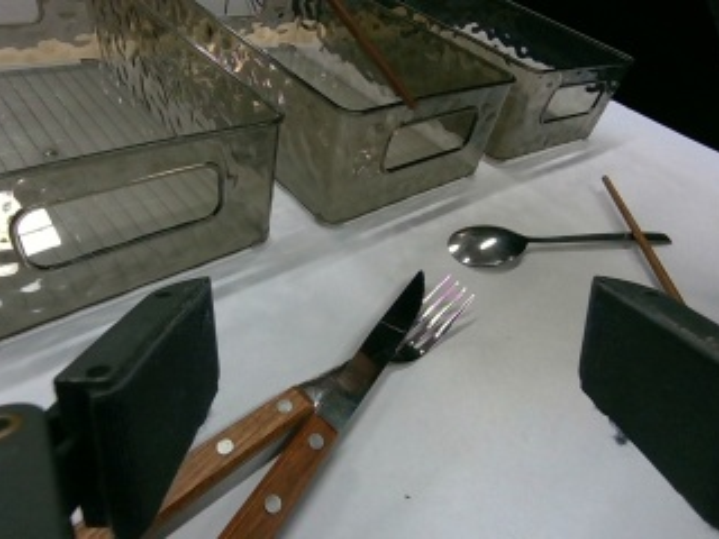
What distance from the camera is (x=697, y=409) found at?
70mm

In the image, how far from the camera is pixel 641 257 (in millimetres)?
338

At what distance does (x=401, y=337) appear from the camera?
23.2 centimetres

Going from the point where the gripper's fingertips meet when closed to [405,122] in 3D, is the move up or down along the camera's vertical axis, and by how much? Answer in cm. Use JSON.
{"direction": "up", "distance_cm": 8.9}

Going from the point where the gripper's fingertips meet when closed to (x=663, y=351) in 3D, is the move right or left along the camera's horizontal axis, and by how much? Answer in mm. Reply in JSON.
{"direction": "right", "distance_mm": 37}

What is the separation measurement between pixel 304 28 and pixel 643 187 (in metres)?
0.354

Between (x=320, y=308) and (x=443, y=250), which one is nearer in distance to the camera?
(x=320, y=308)

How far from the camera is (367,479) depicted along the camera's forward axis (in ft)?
0.613

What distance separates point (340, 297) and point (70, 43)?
0.312 m

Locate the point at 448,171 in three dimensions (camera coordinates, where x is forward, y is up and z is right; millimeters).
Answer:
(344, 69, 63)

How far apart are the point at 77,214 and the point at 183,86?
0.325 ft

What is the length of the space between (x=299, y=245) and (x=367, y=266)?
4.0 cm

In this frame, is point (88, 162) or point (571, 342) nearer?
point (88, 162)

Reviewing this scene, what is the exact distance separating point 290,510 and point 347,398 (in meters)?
0.050

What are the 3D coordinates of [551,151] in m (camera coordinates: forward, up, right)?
(0.433, 0.105, 0.172)

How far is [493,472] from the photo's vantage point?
19.9 centimetres

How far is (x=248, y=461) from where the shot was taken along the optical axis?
17.9 cm

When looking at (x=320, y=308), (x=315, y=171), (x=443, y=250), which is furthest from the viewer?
(x=443, y=250)

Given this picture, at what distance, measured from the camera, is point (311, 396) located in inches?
7.83

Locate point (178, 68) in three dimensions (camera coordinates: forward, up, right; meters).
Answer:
(0.288, 0.120, -0.108)

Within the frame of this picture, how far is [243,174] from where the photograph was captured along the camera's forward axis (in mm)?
229

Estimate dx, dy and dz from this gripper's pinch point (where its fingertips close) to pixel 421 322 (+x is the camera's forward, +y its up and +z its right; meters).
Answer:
(0.139, -0.021, 0.021)

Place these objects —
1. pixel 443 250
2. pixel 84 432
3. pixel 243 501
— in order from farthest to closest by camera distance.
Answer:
pixel 443 250, pixel 243 501, pixel 84 432

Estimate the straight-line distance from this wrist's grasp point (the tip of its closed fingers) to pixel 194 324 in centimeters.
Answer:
4.8

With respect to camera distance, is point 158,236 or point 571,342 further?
point 571,342

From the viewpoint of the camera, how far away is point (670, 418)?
2.95 inches

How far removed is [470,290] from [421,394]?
0.082 metres
